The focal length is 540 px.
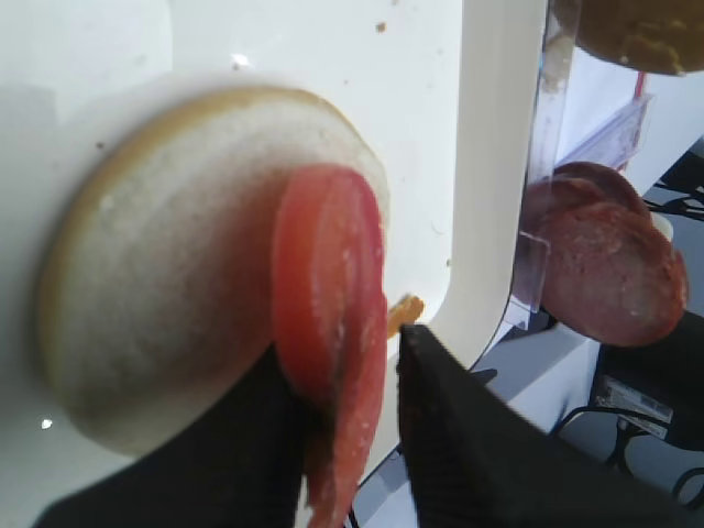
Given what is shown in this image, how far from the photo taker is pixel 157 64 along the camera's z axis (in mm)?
105

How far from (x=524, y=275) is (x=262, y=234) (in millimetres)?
146

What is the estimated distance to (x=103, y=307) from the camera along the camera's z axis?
0.339 feet

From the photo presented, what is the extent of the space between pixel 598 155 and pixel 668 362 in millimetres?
175

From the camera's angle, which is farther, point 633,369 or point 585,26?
point 633,369

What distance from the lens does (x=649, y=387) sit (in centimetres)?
39.1

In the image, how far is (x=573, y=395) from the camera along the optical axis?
0.416 meters

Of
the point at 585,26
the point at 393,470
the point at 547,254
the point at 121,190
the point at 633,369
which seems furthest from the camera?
the point at 393,470

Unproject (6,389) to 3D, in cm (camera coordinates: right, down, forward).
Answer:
(-6.9, 3.0, 10.8)

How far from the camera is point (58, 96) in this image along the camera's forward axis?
95mm

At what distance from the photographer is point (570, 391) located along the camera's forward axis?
41.0 cm

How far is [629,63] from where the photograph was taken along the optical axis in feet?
0.576

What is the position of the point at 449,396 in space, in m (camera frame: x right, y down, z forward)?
(0.015, 0.025, 0.085)

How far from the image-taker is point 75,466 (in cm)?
12.7

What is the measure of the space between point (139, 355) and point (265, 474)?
0.180ft

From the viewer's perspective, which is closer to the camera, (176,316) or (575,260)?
(176,316)

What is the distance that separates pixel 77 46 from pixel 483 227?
15.6 cm

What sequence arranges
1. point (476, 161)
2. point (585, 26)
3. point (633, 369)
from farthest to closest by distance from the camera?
point (633, 369), point (476, 161), point (585, 26)

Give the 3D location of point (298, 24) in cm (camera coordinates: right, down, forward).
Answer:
(-1.3, -5.0, 12.6)

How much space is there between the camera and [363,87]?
150 mm

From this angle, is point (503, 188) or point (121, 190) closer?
point (121, 190)

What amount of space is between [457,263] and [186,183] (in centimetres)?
14.8

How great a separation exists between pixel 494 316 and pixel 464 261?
2.8 cm
